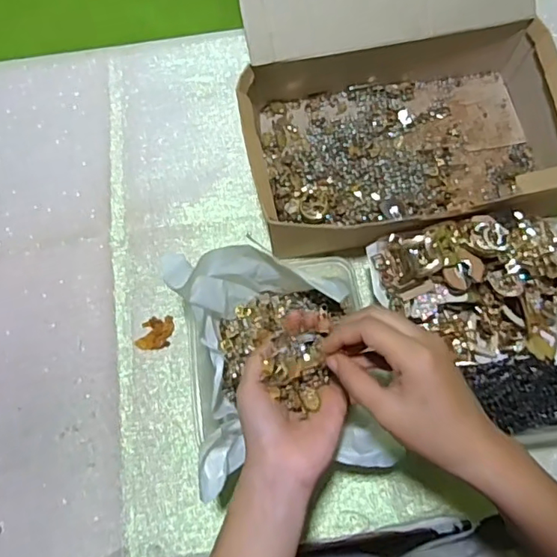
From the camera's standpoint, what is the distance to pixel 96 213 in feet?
2.07

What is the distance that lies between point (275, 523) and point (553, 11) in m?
0.67

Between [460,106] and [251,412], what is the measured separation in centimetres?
44.7

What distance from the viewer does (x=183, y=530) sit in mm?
538

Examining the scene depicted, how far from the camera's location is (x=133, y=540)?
541mm

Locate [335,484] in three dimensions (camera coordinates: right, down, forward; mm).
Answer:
(54, 185, 543)

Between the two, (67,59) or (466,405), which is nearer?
(466,405)

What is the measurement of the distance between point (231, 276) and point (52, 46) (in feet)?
1.39

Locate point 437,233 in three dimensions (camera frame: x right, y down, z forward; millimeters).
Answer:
(150, -45, 505)

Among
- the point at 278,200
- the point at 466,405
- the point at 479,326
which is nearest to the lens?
the point at 466,405

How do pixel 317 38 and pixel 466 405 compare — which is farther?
pixel 317 38

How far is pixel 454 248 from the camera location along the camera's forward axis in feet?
1.64

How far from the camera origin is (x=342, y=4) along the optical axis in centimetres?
54.7

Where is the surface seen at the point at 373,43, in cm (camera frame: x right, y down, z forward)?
(10.5, -26.1, 56.2)

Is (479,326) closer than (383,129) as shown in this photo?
Yes

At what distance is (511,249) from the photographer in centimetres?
49.6

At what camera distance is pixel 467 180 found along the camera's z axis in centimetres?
61.0

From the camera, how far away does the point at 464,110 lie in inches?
25.02

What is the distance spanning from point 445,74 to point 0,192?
0.57 meters

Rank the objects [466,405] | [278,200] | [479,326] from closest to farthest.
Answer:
[466,405] < [479,326] < [278,200]

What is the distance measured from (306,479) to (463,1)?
48.8 cm

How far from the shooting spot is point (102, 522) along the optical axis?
54.8 cm

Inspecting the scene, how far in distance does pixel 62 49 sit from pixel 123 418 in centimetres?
47.4
